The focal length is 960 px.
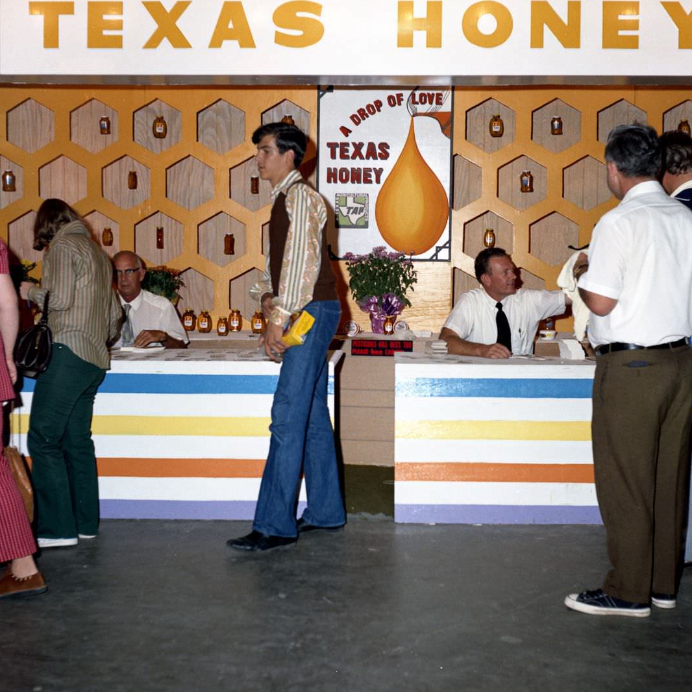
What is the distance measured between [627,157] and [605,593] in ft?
4.21

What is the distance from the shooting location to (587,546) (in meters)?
3.48

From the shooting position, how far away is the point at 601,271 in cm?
268

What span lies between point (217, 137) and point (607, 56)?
3.51m

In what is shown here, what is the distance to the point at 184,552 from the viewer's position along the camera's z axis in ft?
11.2

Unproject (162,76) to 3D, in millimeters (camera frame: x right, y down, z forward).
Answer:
(-726, -1065, 3778)

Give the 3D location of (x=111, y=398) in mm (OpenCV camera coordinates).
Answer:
(-924, 206, 3784)

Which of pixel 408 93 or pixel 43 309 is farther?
pixel 408 93

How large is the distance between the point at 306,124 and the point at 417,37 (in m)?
2.82

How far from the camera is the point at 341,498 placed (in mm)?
3695

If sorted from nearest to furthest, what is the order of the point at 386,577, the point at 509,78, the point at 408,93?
the point at 386,577
the point at 509,78
the point at 408,93

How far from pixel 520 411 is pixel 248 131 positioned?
11.6 ft

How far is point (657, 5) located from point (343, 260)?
3.19m

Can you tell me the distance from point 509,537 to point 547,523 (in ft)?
0.78

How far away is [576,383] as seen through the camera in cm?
373

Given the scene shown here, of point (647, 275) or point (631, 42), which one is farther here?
point (631, 42)

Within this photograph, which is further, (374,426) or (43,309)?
(374,426)

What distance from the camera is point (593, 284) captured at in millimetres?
2697

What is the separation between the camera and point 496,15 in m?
3.68

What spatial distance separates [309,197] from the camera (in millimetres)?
3334

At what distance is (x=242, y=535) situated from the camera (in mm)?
3610

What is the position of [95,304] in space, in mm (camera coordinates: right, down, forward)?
(-901, -151, 3447)

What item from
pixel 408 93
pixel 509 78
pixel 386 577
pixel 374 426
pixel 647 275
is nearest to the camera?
pixel 647 275
